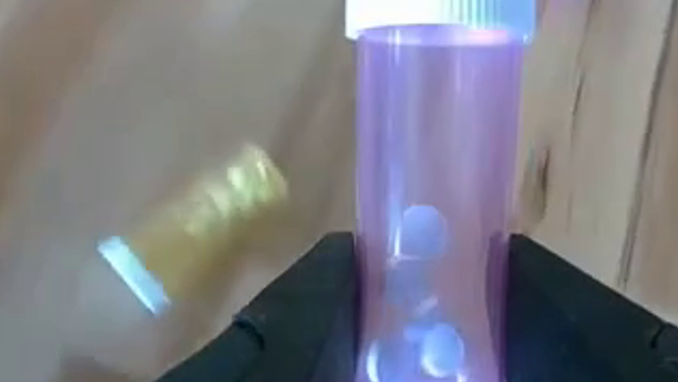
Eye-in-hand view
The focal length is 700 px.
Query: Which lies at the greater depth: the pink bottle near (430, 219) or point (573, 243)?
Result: point (573, 243)
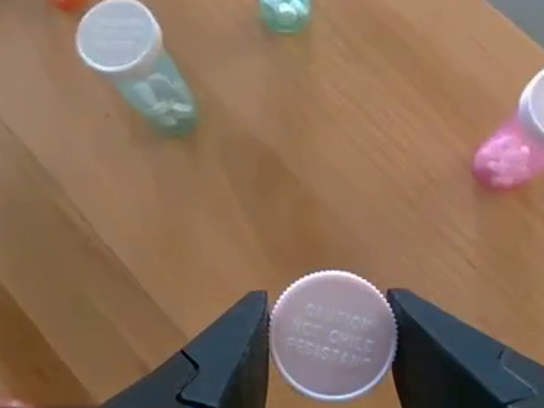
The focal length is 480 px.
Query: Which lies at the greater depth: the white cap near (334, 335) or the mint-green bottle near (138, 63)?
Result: the mint-green bottle
